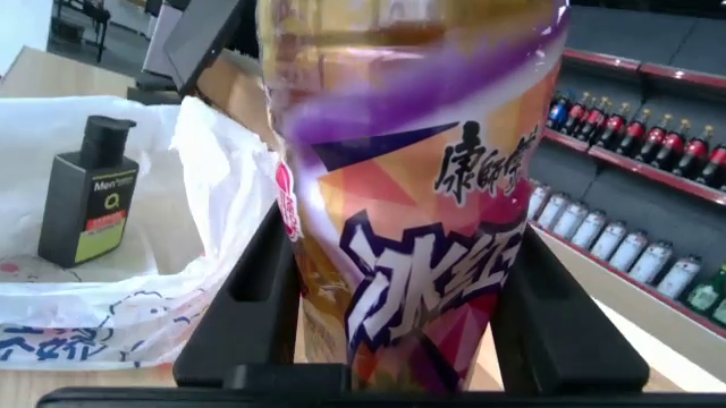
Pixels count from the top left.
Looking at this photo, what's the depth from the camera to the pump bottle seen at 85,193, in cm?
30.3 centimetres
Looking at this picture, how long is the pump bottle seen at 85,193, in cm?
13.4 centimetres
